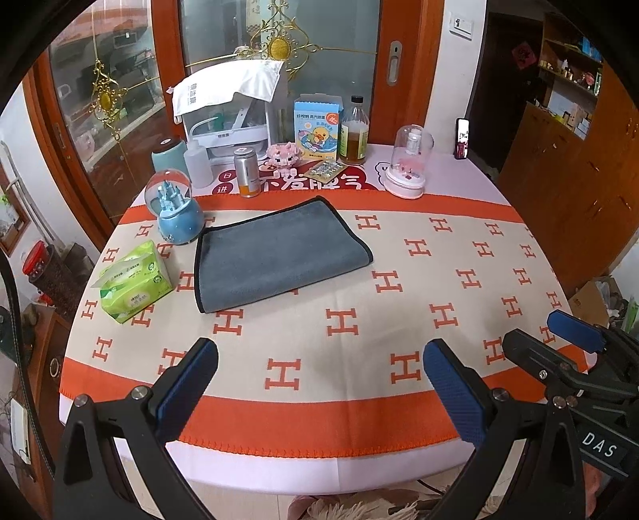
Query: What is the direct line distance between the orange-and-cream cloth at pixel (399, 248) and the snow globe at pixel (176, 212), in centimetres?
Result: 43.7
Query: How long is the towel at pixel (276, 256) in actual size, in centimetres?
Result: 29.9
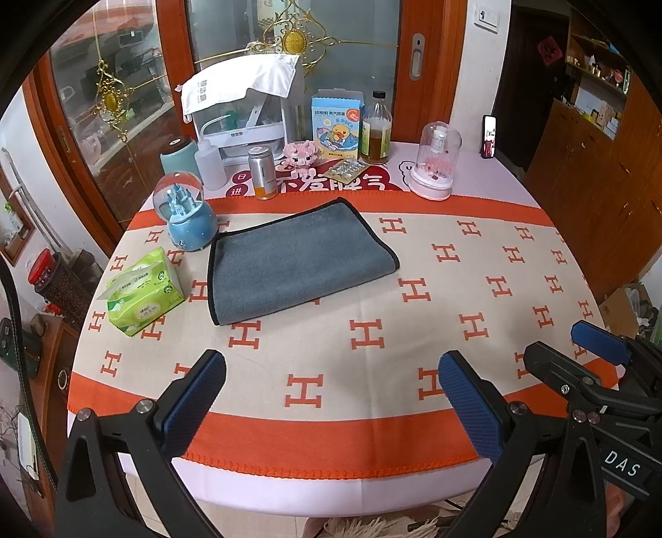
Query: What is the direct line distance between the tablecloth at pixel (414, 331) and the grey towel at pixel (296, 263), in centimetres?
Result: 21.2
Query: How long is the grey towel at pixel (296, 263) in actual size, in centimetres?
Result: 29.9
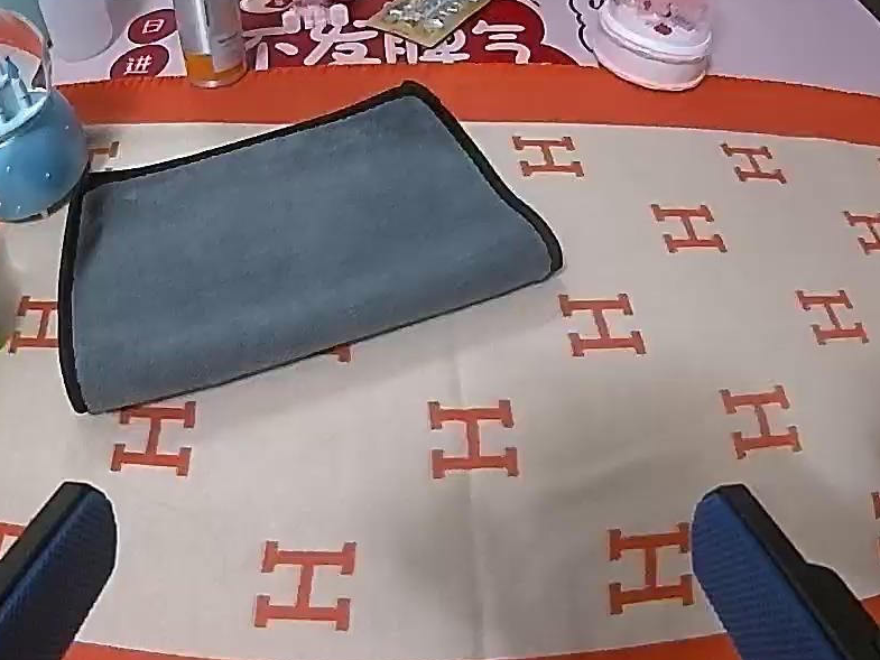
Query: What is the direct line distance between the blue snow globe at pixel (3, 131) and the metal can at pixel (207, 19), in centimetres?
Result: 18.4
